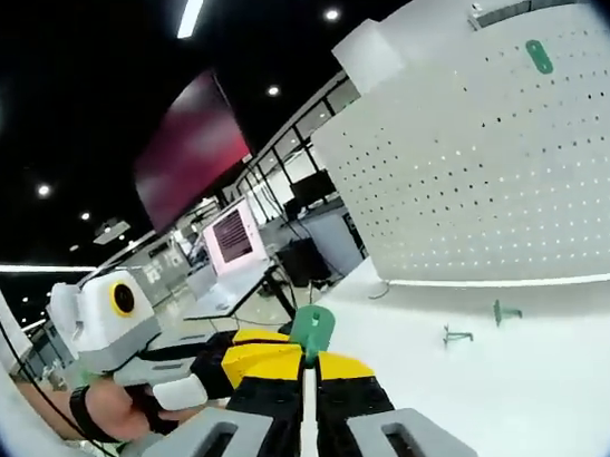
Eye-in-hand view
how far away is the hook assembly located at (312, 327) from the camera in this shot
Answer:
0.128 metres
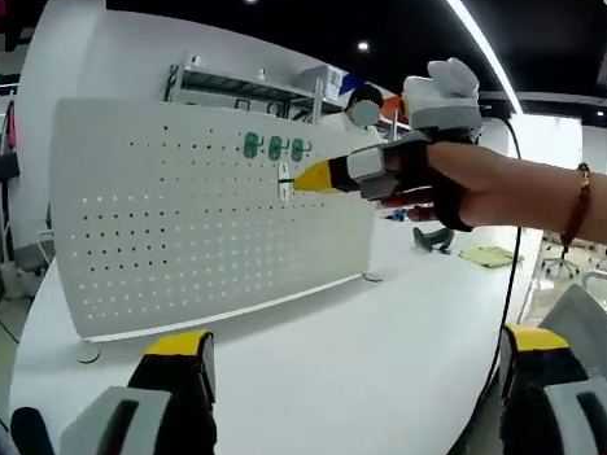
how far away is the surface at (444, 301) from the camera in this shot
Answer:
0.567 metres
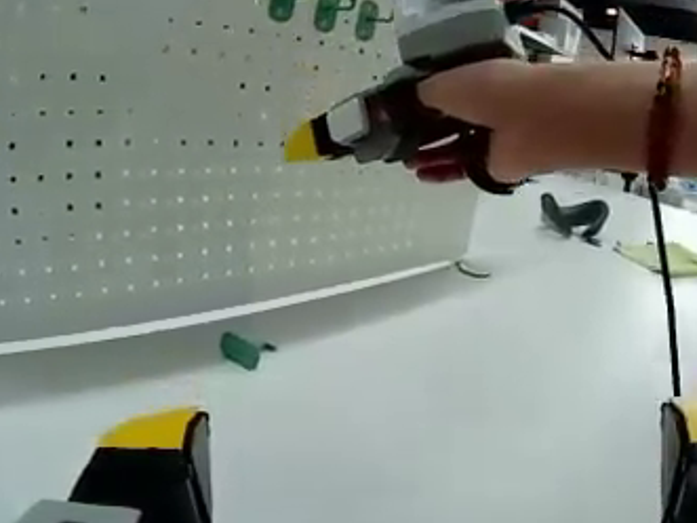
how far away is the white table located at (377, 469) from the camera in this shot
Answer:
0.291 metres
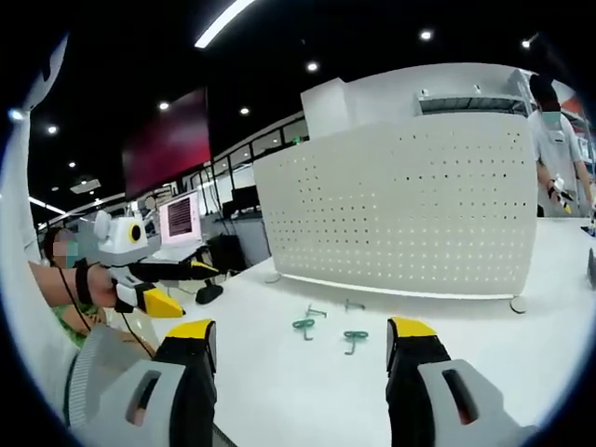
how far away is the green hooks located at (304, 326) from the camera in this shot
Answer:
0.366 metres
